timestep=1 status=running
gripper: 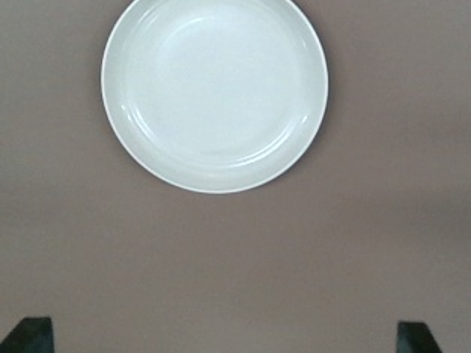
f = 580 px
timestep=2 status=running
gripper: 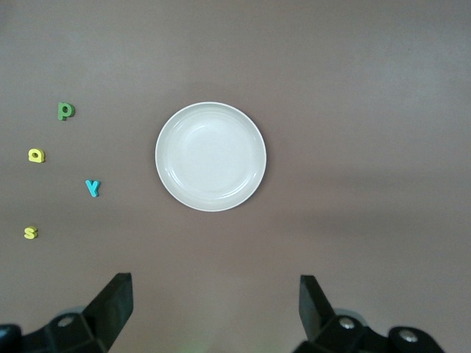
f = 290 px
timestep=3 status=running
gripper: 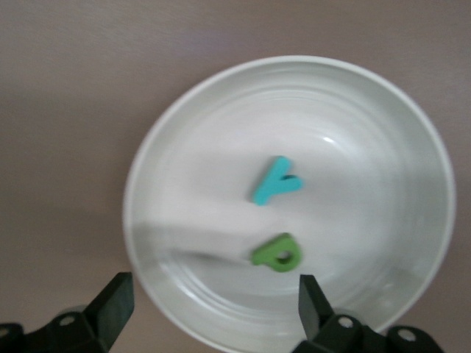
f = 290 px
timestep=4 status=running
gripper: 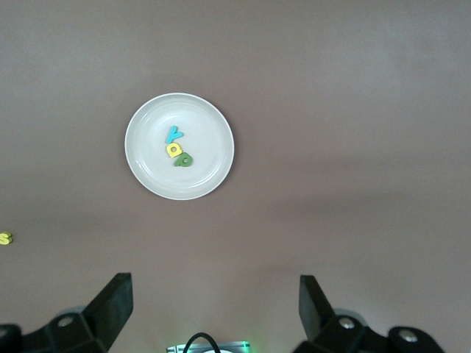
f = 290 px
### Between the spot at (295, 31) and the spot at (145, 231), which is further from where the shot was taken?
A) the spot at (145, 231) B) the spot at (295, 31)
A

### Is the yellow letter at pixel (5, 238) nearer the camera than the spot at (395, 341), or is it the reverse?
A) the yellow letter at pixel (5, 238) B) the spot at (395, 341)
B

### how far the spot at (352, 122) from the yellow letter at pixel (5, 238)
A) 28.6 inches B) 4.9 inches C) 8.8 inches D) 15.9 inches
A

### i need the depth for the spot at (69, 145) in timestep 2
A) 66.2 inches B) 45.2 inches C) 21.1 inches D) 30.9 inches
C

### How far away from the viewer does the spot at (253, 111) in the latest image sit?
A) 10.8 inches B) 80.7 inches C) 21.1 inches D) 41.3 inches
C

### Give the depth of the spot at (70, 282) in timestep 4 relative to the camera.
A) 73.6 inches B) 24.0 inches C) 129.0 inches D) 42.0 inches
B

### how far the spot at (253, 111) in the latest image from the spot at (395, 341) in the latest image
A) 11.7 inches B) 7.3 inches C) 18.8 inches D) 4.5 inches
C

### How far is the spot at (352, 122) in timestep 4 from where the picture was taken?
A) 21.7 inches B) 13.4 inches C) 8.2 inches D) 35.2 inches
A

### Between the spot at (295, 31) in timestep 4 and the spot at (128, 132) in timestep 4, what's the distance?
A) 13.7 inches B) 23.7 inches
A

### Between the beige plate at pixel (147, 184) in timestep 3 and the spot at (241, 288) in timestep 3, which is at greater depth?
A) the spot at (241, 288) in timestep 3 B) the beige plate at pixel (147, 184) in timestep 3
A

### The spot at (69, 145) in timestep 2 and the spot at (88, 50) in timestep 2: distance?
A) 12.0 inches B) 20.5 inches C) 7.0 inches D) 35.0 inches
C

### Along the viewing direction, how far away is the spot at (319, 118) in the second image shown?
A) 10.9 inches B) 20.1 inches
B

